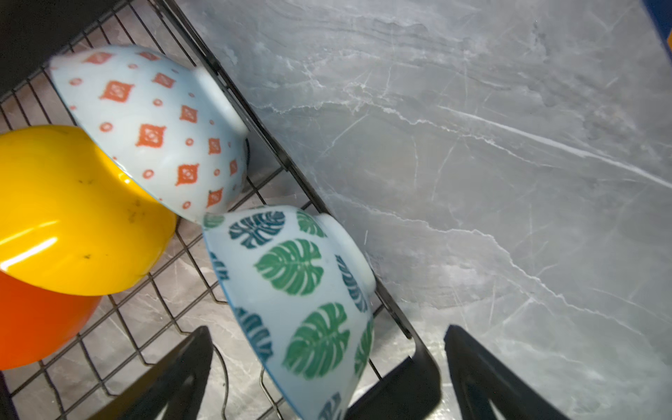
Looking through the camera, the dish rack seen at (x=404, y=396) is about 14.1 centimeters away.
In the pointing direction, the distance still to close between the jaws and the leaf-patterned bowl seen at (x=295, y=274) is 0.8 centimeters.
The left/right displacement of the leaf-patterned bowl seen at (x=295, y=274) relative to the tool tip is 1.4 centimeters to the left.
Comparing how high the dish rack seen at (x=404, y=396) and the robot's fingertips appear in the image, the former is lower.
